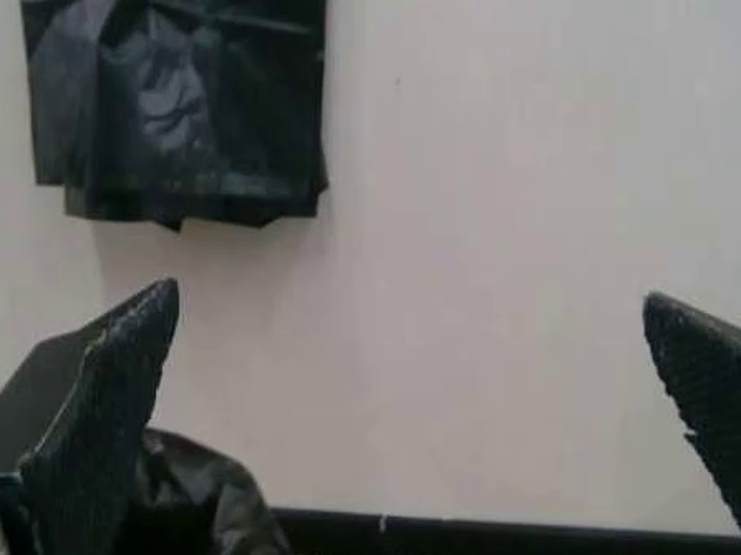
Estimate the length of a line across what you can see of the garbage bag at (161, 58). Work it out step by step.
Real size ≈ 26.5 cm
Edge pixels: (29, 58), (322, 58)
Size in pixels = 322 − 29 = 293 px
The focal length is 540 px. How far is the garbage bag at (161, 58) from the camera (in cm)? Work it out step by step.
Depth = focal length × real size / size in pixels = 540 × 26.5 / 293 = 48.8 cm
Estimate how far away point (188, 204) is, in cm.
49.0
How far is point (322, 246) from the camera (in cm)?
58.6
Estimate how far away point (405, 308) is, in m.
0.60
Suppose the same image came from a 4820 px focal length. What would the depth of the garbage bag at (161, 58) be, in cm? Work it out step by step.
Depth = focal length × real size / size in pixels = 4820 × 26.5 / 293 = 435.9 cm
